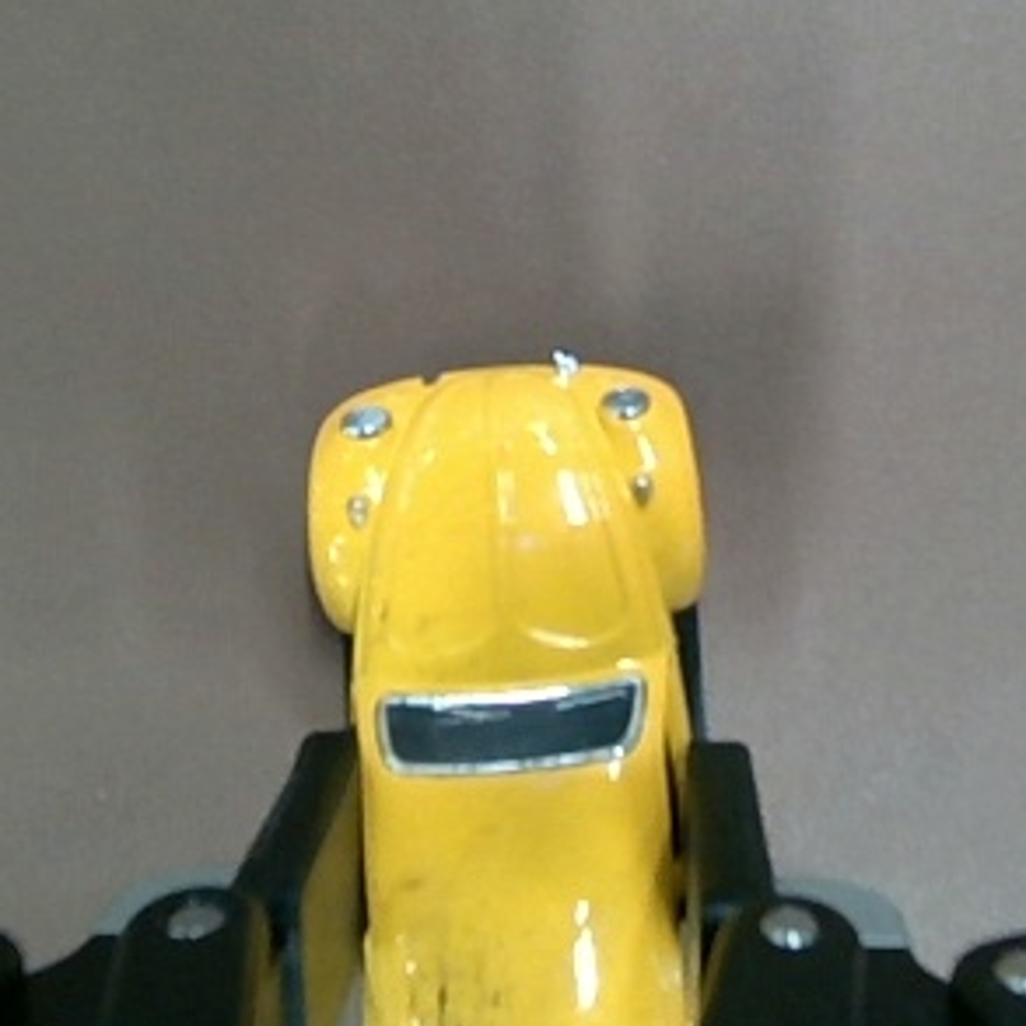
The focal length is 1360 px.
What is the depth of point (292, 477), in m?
0.177
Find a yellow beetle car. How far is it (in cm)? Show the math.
Location: (505, 782)
Edges: (358, 758), (688, 758)
Apparent size = 688 - 358 = 330 px
Actual size ~ 3.6 cm
Distance from the camera = focal length * actual size / apparent size = 1360 * 3.6 / 330 = 14.8 cm
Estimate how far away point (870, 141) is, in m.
0.176
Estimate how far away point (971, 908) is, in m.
0.182
